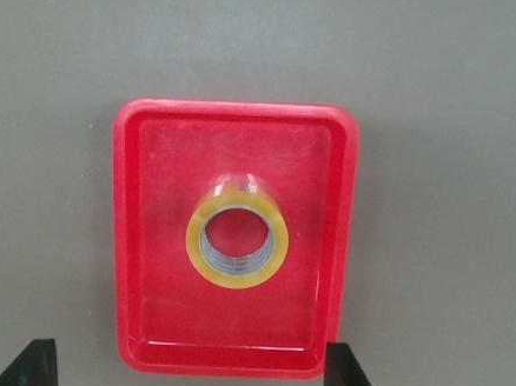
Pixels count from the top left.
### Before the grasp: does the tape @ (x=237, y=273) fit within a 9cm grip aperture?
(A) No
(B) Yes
A

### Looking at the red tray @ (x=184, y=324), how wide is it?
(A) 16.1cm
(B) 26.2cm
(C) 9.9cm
B

